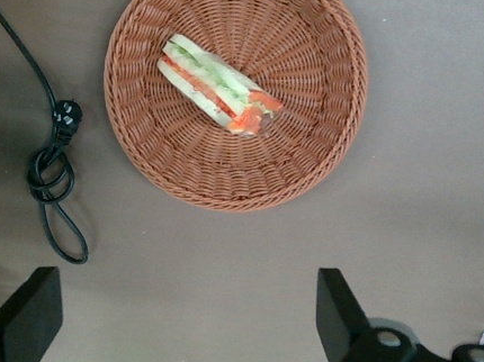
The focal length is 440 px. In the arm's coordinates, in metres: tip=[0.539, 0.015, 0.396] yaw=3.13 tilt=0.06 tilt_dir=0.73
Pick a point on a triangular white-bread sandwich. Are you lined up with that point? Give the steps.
Triangular white-bread sandwich: pixel (218, 84)
Going straight down, the gripper lands at: (227, 111)
Offset right in the image ≈ -0.005 m
Offset up in the image ≈ 0.043 m
Image right, in the arm's axes = (cos(yaw), sin(yaw)) = (cos(3.13), sin(3.13)) = (-1.000, 0.012)
Image up, in the arm's axes = (-sin(yaw), cos(yaw)) = (-0.012, -1.000)
Move = offset right · image right + offset up · image up = -0.005 · (-1.000, 0.012) + 0.043 · (-0.012, -1.000) = (0.004, -0.043) m
Target = tip + move = (0.539, 0.015) + (0.004, -0.043) = (0.543, -0.028) m
Distance to move = √(0.004² + (-0.043)²) = 0.043 m
Lined up (within 0.02 m)? 0.043 ≥ 0.02, so no
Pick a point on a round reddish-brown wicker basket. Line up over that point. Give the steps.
Round reddish-brown wicker basket: pixel (334, 129)
Going straight down, the gripper lands at: (227, 111)
Offset right in the image ≈ 0.126 m
Offset up in the image ≈ -0.017 m
Image right, in the arm's axes = (cos(yaw), sin(yaw)) = (cos(3.13), sin(3.13)) = (-1.000, 0.012)
Image up, in the arm's axes = (-sin(yaw), cos(yaw)) = (-0.012, -1.000)
Move = offset right · image right + offset up · image up = 0.126 · (-1.000, 0.012) + (-0.017) · (-0.012, -1.000) = (-0.126, 0.019) m
Target = tip + move = (0.539, 0.015) + (-0.126, 0.019) = (0.413, 0.034) m
Distance to move = √((-0.126)² + 0.019²) = 0.127 m
Lined up to begin with (within 0.02 m)? 0.127 ≥ 0.02, so no
